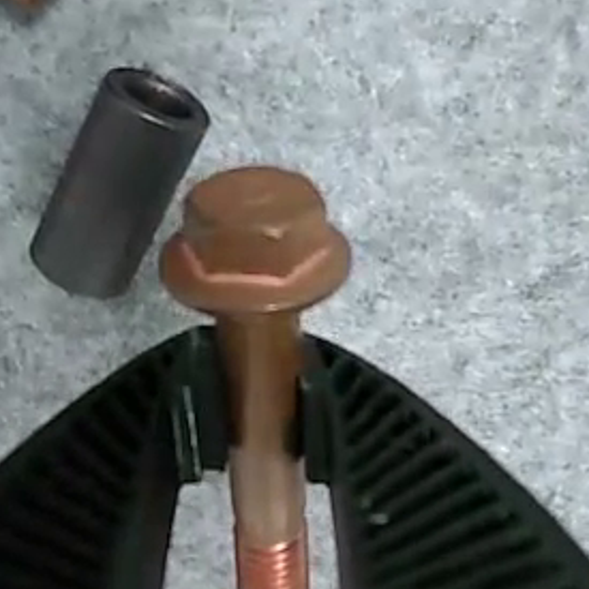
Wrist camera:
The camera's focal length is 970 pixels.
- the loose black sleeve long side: 3.8 centimetres.
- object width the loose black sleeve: 1.8 centimetres.
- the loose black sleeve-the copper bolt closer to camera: The copper bolt.
